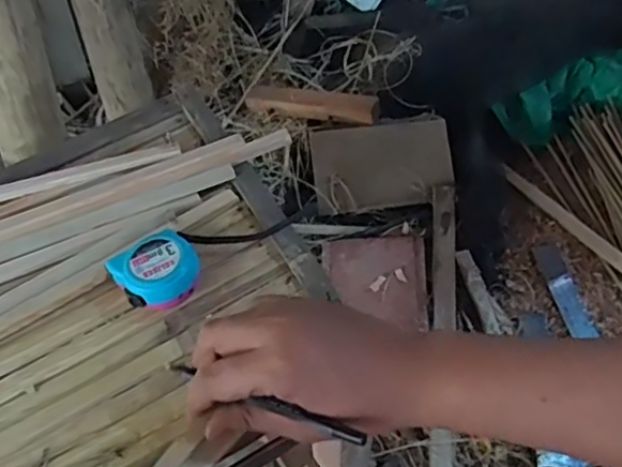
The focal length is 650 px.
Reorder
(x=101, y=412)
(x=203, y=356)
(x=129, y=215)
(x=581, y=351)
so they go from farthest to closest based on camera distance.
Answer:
(x=129, y=215)
(x=101, y=412)
(x=203, y=356)
(x=581, y=351)

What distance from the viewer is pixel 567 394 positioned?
337 mm

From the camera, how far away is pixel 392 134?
92.4 centimetres

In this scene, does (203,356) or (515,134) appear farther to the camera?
(515,134)

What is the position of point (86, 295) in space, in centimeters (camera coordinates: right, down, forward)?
(-17.7, 4.8, 51.3)

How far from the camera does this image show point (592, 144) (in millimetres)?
968

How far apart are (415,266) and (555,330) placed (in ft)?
0.653

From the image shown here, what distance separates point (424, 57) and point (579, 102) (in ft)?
0.830

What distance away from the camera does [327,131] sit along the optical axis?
3.038 ft

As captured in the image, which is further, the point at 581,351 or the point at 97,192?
the point at 97,192

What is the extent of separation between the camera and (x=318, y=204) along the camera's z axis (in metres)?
0.944

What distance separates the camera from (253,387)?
367 millimetres

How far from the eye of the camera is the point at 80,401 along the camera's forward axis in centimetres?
46.5

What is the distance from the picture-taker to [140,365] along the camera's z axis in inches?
18.86

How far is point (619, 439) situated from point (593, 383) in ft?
0.098

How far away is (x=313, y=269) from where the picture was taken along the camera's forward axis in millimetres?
510

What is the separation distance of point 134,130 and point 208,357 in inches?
11.26

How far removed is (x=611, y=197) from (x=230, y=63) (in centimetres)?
60.9

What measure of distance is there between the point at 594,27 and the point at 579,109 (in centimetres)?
12.2

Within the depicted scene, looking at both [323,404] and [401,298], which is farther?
[401,298]

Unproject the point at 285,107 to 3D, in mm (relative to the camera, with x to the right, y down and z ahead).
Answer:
(-39, -189, 979)

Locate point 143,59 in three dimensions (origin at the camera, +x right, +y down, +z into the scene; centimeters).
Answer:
(-25.6, -26.7, 100.0)

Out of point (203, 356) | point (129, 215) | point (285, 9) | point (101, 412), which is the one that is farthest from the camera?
point (285, 9)
